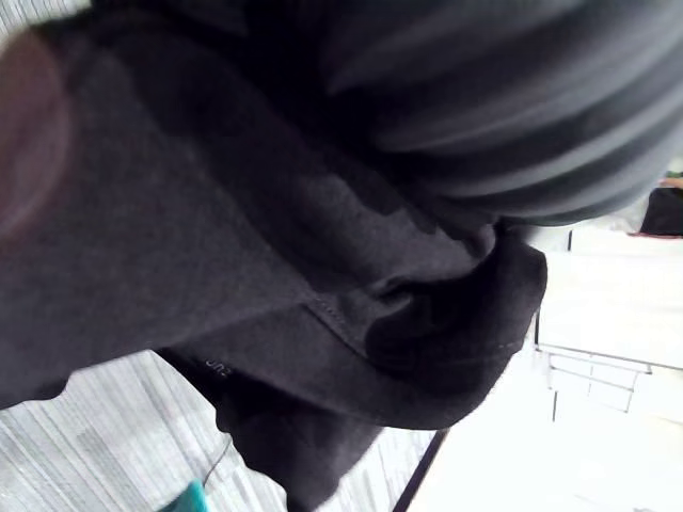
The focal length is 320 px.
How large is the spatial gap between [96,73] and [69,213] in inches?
0.88

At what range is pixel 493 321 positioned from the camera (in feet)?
0.27

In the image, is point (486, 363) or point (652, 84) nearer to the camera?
point (652, 84)

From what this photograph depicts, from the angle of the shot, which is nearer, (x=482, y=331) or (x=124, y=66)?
(x=124, y=66)

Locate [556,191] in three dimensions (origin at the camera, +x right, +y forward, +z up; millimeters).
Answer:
(38, 59, 14)

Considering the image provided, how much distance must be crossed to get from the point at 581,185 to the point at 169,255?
2.91 inches

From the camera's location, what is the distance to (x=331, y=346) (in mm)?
76

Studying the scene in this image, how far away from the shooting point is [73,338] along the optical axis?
5.6 cm

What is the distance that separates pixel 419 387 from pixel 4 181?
0.09 meters

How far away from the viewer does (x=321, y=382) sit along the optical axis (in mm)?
77

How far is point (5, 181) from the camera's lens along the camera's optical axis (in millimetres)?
49

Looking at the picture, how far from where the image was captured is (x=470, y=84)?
48 mm

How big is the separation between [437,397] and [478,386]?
0.01 metres

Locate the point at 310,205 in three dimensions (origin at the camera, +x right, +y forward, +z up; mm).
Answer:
(-8, 60, 11)

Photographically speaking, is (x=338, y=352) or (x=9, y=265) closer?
(x=9, y=265)

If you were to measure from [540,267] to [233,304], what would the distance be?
77mm

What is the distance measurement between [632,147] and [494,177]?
2.4cm

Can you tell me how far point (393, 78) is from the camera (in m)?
0.05

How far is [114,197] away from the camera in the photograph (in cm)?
5.3

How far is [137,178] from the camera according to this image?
0.176 ft

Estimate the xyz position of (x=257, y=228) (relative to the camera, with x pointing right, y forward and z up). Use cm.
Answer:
(-1.7, 6.0, 0.7)
